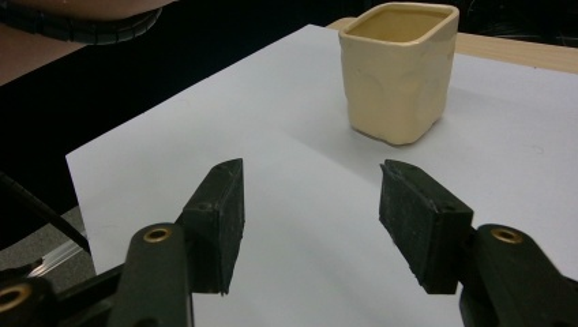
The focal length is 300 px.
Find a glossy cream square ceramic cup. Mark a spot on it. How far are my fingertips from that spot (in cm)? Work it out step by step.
Where the fingertips would meet: pixel (311, 185), depth ≈ 11.2 cm
Glossy cream square ceramic cup: pixel (376, 49), depth ≈ 23.7 cm
Forward = object depth - fingertip depth = 23.7 - 11.2 = 12.5 cm
Right of the fingertips ≈ 6.3 cm
Down from the fingertips ≈ -10.0 cm
Distance = sqrt(forward^2 + right^2 + down^2) = sqrt(12.5^2 + 6.3^2 + (-10.0)^2) = 17.2 cm
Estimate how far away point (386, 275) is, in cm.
21.0
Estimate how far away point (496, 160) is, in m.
0.26
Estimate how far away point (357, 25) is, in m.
0.28
